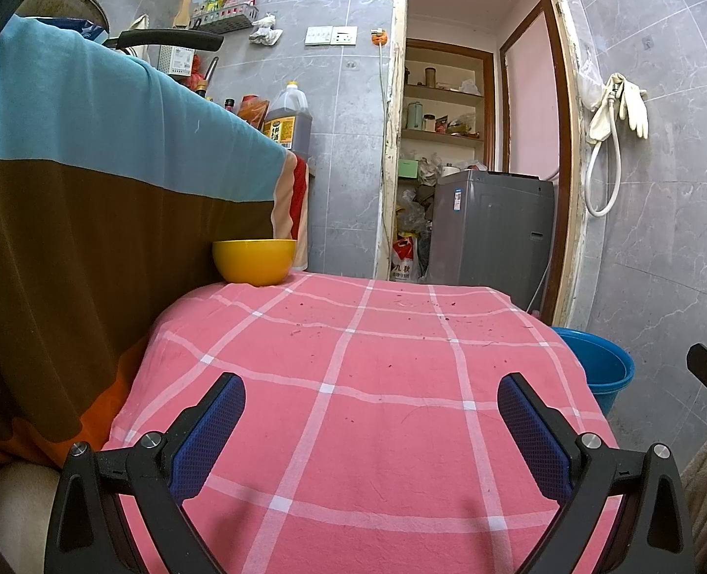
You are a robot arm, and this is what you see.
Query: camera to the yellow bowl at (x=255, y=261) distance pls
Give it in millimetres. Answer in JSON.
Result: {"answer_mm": 401}
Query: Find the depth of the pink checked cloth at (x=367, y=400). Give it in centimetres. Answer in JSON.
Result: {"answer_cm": 19.8}
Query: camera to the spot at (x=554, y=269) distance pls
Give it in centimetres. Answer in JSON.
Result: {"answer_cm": 97.3}
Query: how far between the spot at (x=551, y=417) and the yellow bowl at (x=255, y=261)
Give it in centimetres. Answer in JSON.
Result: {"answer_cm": 39.0}
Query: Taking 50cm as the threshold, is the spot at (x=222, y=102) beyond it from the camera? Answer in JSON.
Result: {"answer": true}
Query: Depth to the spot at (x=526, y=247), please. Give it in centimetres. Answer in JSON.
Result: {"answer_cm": 122.8}
